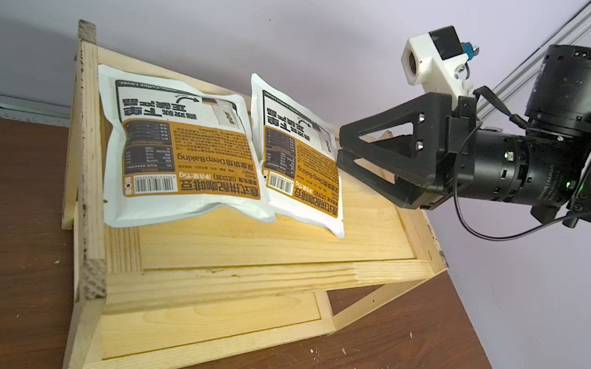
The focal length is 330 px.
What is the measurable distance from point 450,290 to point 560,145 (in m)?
0.53

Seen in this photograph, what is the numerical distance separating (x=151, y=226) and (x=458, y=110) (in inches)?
8.61

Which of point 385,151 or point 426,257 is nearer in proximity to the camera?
point 385,151

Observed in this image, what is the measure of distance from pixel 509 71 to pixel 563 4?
13.7cm

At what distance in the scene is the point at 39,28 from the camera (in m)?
0.41

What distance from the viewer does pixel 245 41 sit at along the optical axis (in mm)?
464

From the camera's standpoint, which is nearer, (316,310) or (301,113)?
(301,113)

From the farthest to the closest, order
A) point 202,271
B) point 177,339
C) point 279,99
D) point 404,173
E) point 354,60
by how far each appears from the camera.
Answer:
point 354,60 > point 177,339 > point 279,99 > point 404,173 > point 202,271

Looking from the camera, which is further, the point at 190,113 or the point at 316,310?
the point at 316,310

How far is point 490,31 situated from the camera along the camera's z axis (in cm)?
54.2

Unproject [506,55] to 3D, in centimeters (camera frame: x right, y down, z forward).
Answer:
(41.7, -23.7, 60.0)

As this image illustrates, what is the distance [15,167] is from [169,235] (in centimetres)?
29.5

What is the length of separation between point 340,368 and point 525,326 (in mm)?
455

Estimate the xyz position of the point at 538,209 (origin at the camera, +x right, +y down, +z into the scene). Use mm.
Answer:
(209, 19, 246)

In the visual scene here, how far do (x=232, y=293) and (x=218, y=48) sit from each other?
34.4cm

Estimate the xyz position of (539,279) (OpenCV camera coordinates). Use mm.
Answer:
(512, 184, 588)

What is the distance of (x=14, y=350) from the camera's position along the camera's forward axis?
12.78 inches

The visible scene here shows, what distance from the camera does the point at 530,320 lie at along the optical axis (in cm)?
59.3

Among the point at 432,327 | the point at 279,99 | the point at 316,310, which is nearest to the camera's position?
the point at 279,99

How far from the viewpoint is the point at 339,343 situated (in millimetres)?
471

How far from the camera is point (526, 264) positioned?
2.004ft

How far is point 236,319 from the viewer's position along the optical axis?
0.40m

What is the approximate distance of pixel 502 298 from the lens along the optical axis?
0.64 meters
